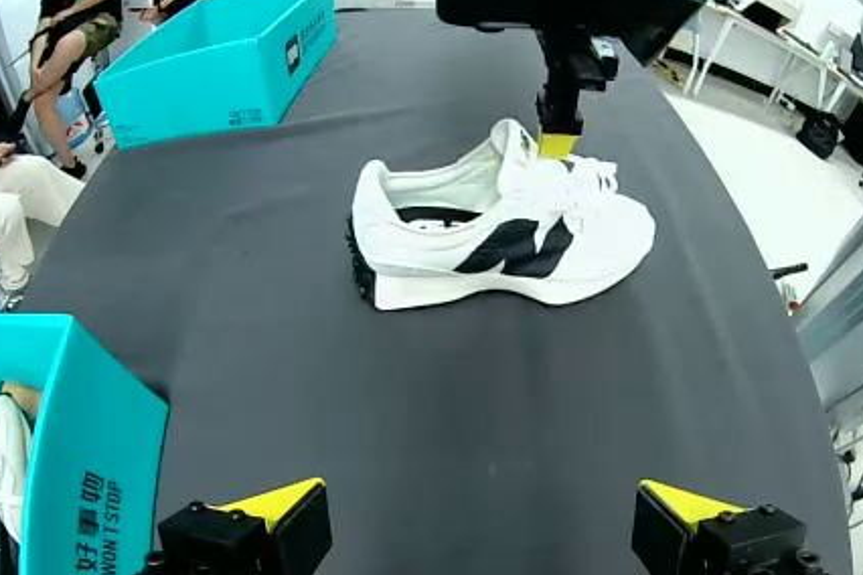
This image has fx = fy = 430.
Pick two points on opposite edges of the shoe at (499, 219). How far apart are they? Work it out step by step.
True size ≈ 13.9 cm
Edge pixels: (497, 124), (501, 288)
Size in pixels = √((501 - 497)² + (288 - 124)²) = 164 px
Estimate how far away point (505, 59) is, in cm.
67.4
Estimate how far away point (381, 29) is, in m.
0.715
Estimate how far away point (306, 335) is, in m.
0.340
